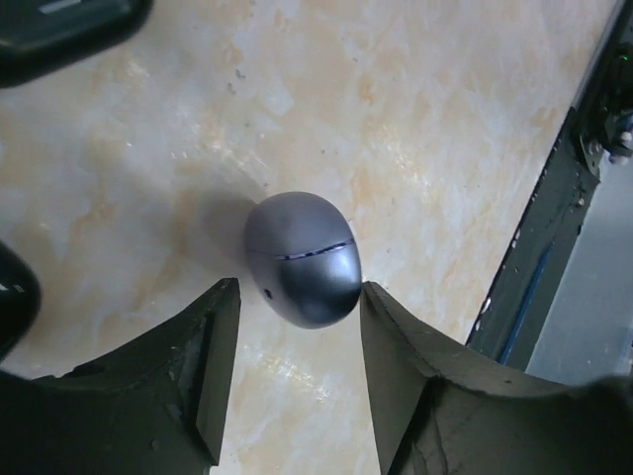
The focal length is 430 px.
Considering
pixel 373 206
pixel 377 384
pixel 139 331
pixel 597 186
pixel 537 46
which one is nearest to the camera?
pixel 377 384

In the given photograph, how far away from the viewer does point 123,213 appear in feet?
0.468

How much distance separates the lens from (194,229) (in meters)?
0.162

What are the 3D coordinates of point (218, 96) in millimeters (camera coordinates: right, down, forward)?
(-38, -53, 160)

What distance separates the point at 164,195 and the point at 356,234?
0.351ft

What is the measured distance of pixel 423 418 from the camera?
0.072m

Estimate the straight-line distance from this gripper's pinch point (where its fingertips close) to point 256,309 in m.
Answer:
0.046

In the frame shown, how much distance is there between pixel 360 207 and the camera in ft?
0.740

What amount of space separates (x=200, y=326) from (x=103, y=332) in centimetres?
6.7

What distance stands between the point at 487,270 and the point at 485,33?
17.0 cm

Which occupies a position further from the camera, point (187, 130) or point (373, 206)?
point (373, 206)

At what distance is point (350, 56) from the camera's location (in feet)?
0.669

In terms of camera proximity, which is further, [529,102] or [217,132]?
[529,102]

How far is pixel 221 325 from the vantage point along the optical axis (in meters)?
0.111

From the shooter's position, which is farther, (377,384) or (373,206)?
(373,206)

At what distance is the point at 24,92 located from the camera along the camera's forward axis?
118 millimetres

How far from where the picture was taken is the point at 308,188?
0.652ft

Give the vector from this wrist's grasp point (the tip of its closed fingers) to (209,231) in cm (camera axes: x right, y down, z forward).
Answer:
(-3.5, -2.2, 1.8)

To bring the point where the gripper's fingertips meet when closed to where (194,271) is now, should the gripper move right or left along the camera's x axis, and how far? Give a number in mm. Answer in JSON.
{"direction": "left", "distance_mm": 41}

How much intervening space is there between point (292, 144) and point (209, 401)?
0.396 ft

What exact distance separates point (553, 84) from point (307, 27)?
0.276m

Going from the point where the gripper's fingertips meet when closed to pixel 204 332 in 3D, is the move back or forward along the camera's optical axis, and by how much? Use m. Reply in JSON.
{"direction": "back", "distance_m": 0.053}

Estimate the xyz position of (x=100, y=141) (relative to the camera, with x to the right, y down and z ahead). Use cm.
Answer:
(-7.0, -3.1, 13.4)

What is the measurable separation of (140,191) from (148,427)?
10.3cm

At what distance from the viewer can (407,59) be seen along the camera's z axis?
23.3 cm

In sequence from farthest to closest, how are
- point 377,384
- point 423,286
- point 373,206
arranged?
point 423,286 → point 373,206 → point 377,384

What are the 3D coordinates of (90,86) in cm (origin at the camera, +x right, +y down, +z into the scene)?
(-7.1, -4.7, 13.0)
